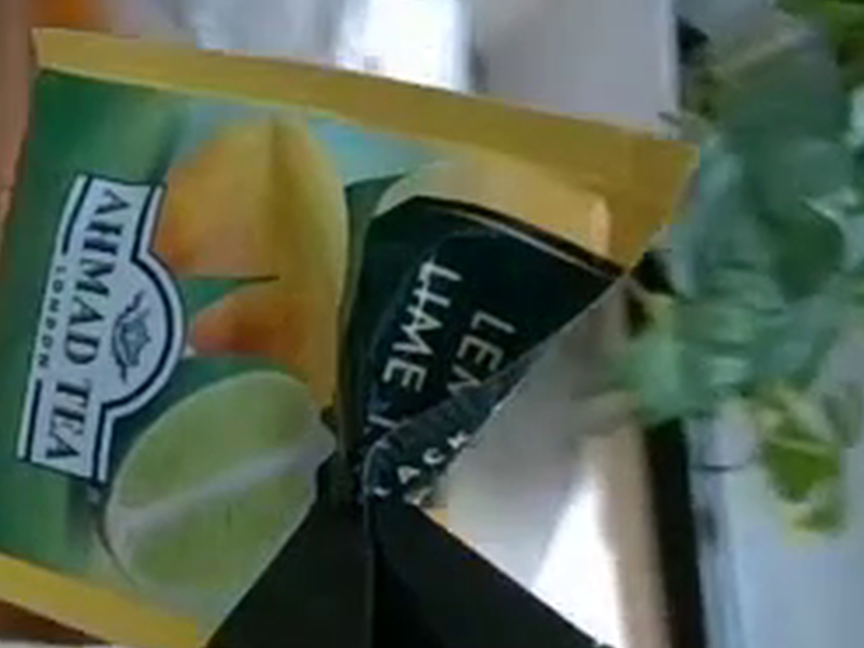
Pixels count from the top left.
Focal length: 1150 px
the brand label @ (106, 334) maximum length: 1.3 inches
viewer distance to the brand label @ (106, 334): 4.9 inches
